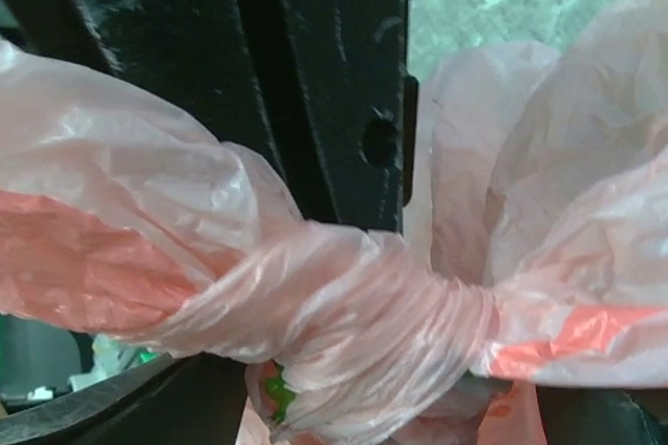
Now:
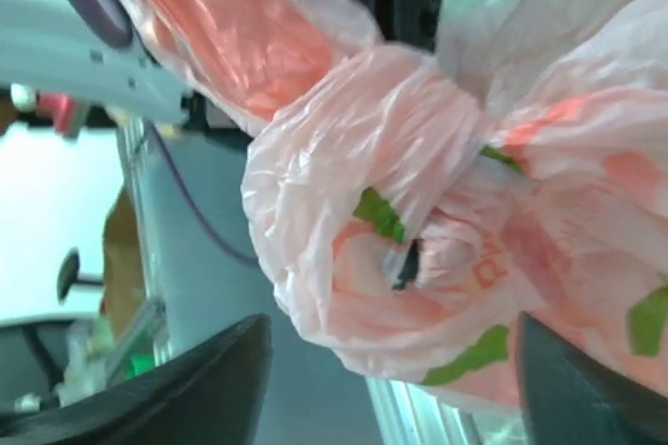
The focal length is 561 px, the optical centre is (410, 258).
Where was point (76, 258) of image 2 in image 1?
hidden
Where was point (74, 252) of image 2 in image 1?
hidden
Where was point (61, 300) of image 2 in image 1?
hidden
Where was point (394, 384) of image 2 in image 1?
out of view
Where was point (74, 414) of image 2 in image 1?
on the gripper
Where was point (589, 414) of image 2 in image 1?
on the gripper
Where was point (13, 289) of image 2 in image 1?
hidden
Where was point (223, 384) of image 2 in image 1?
on the gripper
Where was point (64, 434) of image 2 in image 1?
on the gripper
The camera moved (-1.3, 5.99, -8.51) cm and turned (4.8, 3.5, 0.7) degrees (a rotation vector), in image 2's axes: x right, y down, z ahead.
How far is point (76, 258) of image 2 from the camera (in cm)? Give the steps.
Same point in image 1: hidden, so can't triangulate
Estimated depth ≈ 158.4 cm
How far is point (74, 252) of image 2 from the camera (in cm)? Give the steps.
Same point in image 1: hidden, so can't triangulate
Estimated depth ≈ 158.1 cm
